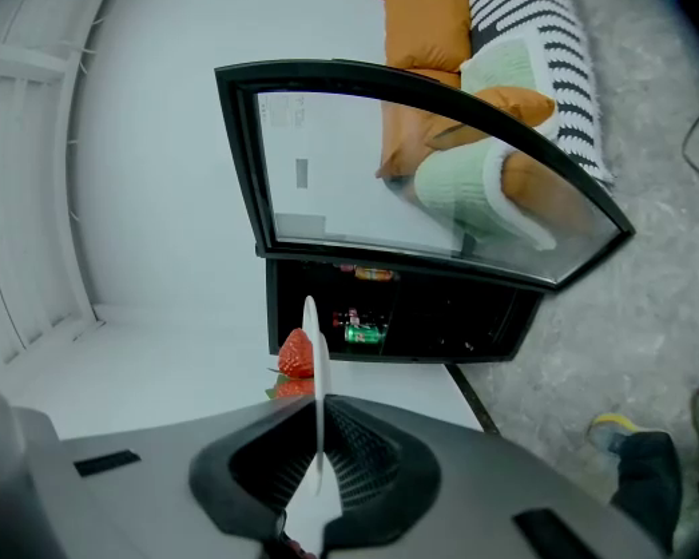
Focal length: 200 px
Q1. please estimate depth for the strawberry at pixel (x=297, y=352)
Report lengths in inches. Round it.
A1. ~5 inches

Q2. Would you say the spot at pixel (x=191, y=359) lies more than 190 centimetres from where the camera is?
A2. No

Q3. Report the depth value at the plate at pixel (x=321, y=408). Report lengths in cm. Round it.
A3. ~9 centimetres

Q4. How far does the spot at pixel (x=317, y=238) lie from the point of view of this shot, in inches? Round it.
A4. ~18 inches

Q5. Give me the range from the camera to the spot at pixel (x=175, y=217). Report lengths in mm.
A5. ~840 millimetres

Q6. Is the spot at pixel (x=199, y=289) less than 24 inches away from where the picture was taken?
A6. No

